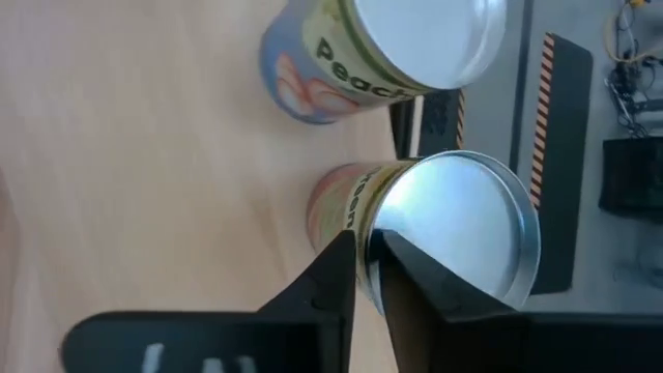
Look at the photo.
Which side of the image, right or left, is farther from the upright can at pixel column 448, row 237?
left
With scissors working down from the picture's top, which of the upright can at pixel column 448, row 237 or the peach can at pixel column 399, row 47 do they reach first?
the peach can
For a person standing where the camera is and facing the same way, which hand, left or right, is farther from the upright can at pixel column 448, row 237?
left
